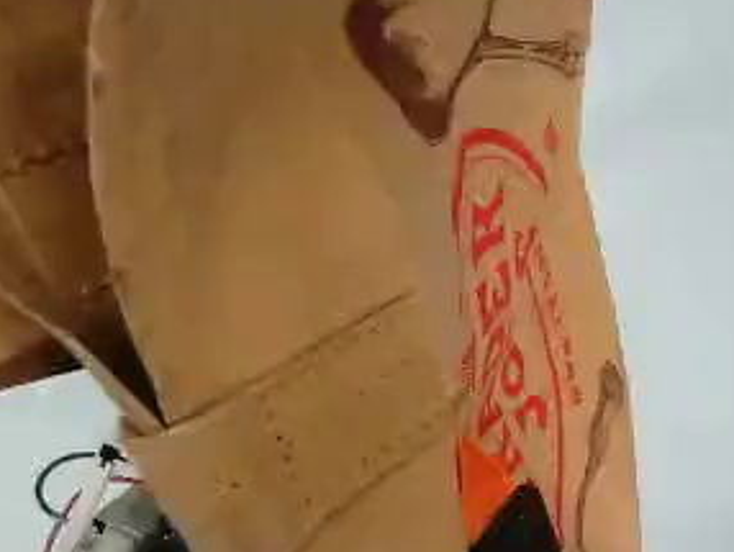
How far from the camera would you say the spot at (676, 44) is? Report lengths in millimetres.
1183
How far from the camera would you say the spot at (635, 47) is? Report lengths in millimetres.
1197
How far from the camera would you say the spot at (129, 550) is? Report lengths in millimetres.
903
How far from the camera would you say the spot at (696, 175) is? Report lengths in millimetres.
1196
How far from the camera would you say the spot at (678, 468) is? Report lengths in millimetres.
1250
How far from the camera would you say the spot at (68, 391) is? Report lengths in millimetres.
1468
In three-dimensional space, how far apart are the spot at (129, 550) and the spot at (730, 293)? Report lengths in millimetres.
1200
